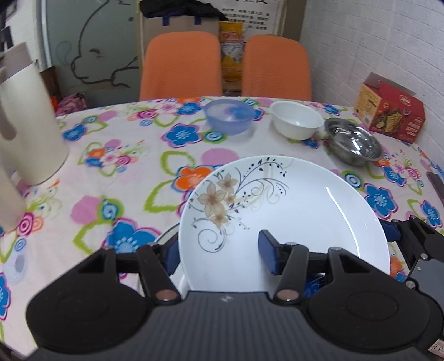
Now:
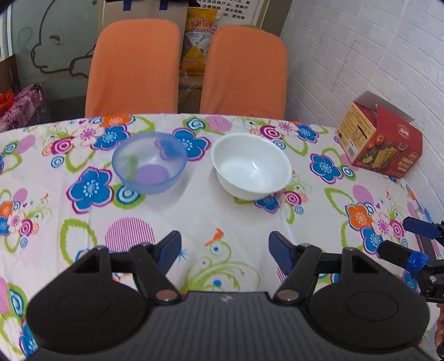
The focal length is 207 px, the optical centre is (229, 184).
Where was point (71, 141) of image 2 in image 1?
[155, 111]
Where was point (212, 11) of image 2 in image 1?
[239, 24]
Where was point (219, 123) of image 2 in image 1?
[266, 101]
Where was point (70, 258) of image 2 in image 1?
[172, 172]
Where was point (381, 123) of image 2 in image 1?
[384, 93]
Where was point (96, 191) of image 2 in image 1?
[188, 135]
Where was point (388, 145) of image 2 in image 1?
[394, 111]
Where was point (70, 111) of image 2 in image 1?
hidden
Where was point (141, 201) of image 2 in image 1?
[225, 139]
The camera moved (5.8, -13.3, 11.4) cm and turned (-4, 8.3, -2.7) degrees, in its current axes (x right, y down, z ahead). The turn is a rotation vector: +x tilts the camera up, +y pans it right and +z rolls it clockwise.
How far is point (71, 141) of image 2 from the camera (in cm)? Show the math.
Match in image 1: (155, 111)
Lens distortion: too large to triangulate
Depth by eye: about 28.8 cm
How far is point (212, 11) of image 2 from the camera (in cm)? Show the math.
Match in image 1: (239, 24)
Lens distortion: too large to triangulate
Depth by eye: about 83.8 cm
